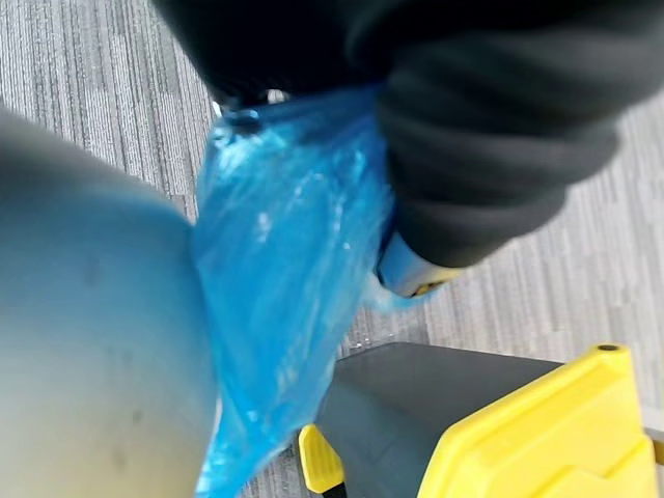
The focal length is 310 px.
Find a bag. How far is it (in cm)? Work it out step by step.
Position in the image: (279, 310)
Edge pixels: (289, 102), (294, 430)
Size in the image = sqrt((294 - 289)^2 + (430 - 102)^2) = 328 px
Real size ≈ 9.4 cm
Depth = focal length * real size / size in the image = 310 * 9.4 / 328 = 8.9 cm
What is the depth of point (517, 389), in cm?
31.4
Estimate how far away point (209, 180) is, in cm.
9.0
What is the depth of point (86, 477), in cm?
8.8
